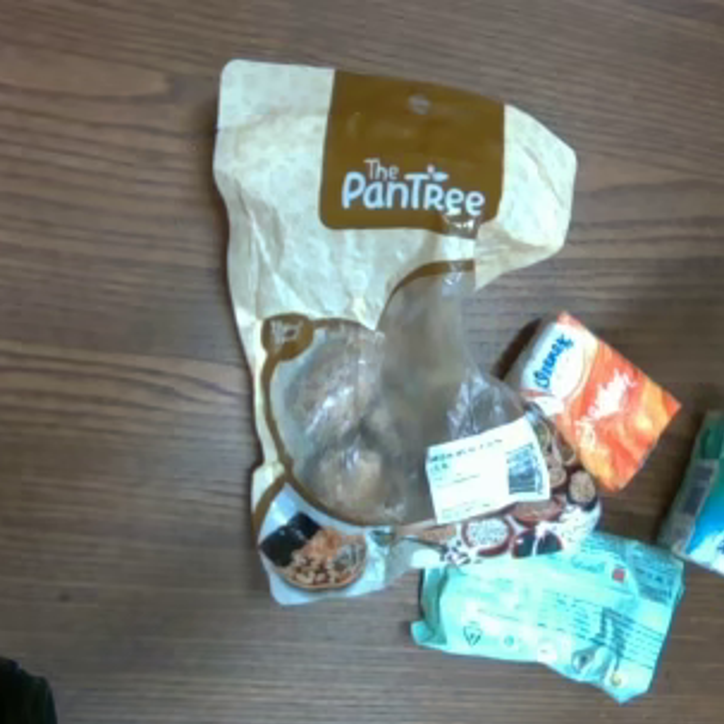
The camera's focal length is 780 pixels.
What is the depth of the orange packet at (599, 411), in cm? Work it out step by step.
True size ≈ 7.6 cm
Edges: (525, 351), (649, 452)
Size in the image = sqrt((649 - 525)^2 + (452 - 351)^2) = 160 px
Distance from the camera = focal length * true size / size in the image = 780 * 7.6 / 160 = 37.0 cm
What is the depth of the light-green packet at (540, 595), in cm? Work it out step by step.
True size ≈ 10.7 cm
Edges: (440, 567), (667, 632)
Size in the image = sqrt((667 - 440)^2 + (632 - 567)^2) = 236 px
Distance from the camera = focal length * true size / size in the image = 780 * 10.7 / 236 = 35.4 cm
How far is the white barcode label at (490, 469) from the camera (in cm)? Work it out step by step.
True size ≈ 4.6 cm
Edges: (430, 484), (542, 457)
Size in the image = sqrt((542 - 430)^2 + (484 - 457)^2) = 115 px
Distance from the camera = focal length * true size / size in the image = 780 * 4.6 / 115 = 31.2 cm
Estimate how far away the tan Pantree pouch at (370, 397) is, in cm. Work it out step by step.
True size ≈ 20.6 cm
Edges: (351, 593), (402, 82)
Size in the image = sqrt((402 - 351)^2 + (593 - 82)^2) = 514 px
Distance from the camera = focal length * true size / size in the image = 780 * 20.6 / 514 = 31.3 cm
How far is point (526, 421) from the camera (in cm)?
31.1
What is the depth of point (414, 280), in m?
0.301
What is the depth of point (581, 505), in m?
0.330
